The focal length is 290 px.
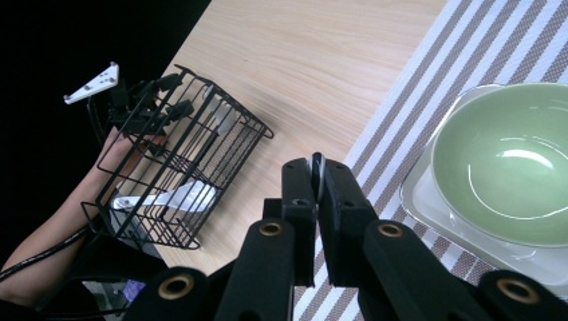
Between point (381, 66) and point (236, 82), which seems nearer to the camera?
point (381, 66)

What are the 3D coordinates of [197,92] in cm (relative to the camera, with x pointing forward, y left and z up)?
(55.6, 16.4, 12.9)

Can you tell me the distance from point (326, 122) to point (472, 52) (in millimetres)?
178

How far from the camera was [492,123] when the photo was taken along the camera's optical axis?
0.804ft

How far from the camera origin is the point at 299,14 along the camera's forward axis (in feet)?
1.586

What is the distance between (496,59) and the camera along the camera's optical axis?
11.87 inches

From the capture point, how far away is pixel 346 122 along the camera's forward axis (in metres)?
0.367

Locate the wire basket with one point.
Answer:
(174, 157)

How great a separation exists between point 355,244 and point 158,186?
497 mm

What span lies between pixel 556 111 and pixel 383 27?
23.1 cm

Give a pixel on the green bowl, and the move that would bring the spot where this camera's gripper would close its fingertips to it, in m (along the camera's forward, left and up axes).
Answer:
(509, 161), offset (0.141, -0.190, 0.006)

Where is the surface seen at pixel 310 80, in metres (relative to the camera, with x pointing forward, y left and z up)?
(0.420, -0.038, 0.115)

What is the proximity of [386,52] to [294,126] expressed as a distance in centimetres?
15.2

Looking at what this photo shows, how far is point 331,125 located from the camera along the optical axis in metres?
0.377

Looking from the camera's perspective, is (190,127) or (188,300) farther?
(190,127)

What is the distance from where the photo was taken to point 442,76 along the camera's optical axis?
1.063 ft

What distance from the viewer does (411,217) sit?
0.290m

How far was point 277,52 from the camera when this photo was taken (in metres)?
0.477

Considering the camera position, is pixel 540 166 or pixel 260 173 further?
pixel 260 173
